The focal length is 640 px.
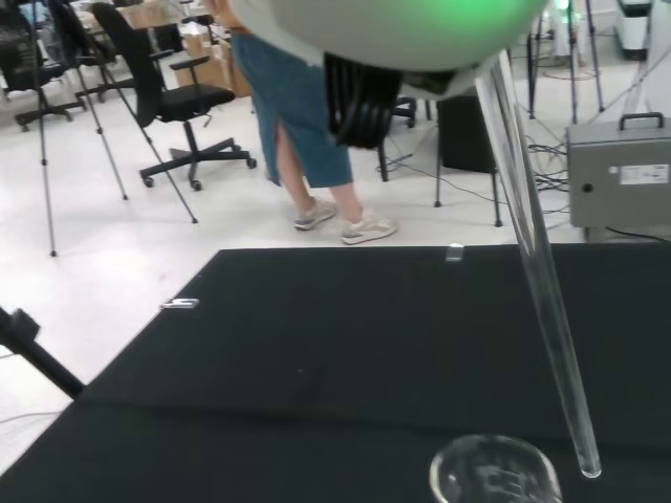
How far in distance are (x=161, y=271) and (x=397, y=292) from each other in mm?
2031

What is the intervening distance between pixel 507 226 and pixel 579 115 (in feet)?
4.47

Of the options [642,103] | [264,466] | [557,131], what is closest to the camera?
[264,466]

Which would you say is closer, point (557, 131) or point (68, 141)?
point (557, 131)

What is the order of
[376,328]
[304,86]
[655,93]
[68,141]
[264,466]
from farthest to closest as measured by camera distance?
[68,141] > [655,93] > [304,86] > [376,328] > [264,466]

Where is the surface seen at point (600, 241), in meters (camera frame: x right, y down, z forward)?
(0.930, -0.040, 2.296)

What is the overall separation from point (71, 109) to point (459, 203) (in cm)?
448.4

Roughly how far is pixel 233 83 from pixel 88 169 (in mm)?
1472

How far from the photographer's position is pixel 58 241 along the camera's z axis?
3.09 meters

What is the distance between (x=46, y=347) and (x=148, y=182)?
154.0 centimetres

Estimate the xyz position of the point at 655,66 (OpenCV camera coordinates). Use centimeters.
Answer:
(133.6, -78.7, 272.6)

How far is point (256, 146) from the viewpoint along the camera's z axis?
396.5 centimetres

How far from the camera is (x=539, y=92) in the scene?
4.12 meters

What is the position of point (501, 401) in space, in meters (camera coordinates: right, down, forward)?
(0.140, 0.129, 0.555)

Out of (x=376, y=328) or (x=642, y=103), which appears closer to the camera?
(x=376, y=328)

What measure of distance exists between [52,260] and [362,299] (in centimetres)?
251.7

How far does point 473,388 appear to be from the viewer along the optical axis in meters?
0.58

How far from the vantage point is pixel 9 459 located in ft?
5.60

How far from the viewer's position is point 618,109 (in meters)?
3.53

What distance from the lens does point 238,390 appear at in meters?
0.63

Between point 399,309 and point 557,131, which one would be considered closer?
point 399,309

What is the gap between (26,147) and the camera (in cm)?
494.1

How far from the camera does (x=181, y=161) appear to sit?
11.701 ft
